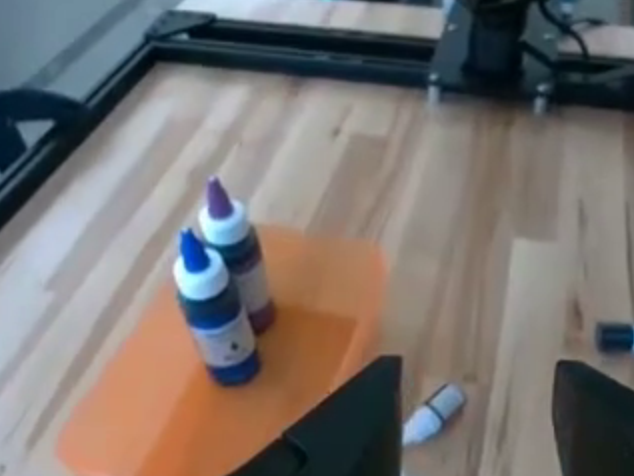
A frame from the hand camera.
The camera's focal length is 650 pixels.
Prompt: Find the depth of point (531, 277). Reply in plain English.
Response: The camera is separated from point (531, 277) by 47.6 cm.

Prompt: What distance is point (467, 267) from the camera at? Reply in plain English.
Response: The depth of point (467, 267) is 49.1 cm.

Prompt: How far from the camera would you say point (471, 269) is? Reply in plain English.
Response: Along the camera's viewing axis, point (471, 269) is 48.9 cm out.

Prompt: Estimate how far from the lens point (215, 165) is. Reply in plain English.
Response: Point (215, 165) appears at a camera distance of 62.2 cm.

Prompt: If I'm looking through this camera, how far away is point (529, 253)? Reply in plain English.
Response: The depth of point (529, 253) is 49.4 cm.

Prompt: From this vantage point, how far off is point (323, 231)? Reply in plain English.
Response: The depth of point (323, 231) is 54.1 cm.

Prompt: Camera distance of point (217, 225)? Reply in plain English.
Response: Point (217, 225) appears at a camera distance of 40.6 cm.

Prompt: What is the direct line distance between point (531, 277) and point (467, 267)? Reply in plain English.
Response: Point (531, 277) and point (467, 267) sit about 5.0 cm from each other.

